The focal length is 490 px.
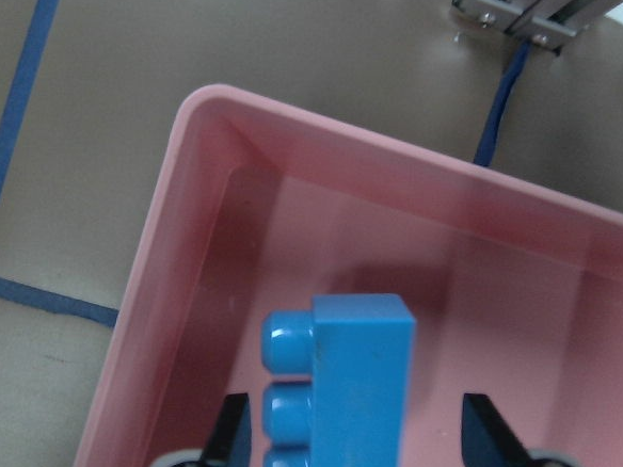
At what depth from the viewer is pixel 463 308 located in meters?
0.278

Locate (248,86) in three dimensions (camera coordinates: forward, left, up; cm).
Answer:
(27.2, 3.5, 8.0)

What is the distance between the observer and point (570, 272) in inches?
11.14

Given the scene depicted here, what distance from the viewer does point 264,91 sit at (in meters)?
0.272

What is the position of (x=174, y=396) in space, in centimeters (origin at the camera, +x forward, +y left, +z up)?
(26.5, 7.3, -8.7)

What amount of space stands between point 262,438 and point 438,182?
16.4 cm

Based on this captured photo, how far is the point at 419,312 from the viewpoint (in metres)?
0.276

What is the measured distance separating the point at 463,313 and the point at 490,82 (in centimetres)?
13.3

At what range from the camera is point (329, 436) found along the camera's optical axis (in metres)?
0.199

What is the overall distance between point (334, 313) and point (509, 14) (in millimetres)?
183

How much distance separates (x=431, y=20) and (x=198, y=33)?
13.0 cm

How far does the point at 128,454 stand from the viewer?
0.236m

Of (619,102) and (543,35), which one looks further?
(619,102)

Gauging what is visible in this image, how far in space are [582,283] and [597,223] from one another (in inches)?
4.45

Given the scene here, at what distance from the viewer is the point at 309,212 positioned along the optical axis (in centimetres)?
27.0

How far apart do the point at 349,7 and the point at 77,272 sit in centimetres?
20.7

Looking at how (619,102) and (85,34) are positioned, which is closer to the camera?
(85,34)

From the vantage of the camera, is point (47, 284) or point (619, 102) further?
point (619, 102)

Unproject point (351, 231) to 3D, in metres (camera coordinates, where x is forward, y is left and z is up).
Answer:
(0.272, -0.022, 0.001)

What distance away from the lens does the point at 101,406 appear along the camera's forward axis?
0.545 feet

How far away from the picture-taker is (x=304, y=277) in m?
0.270
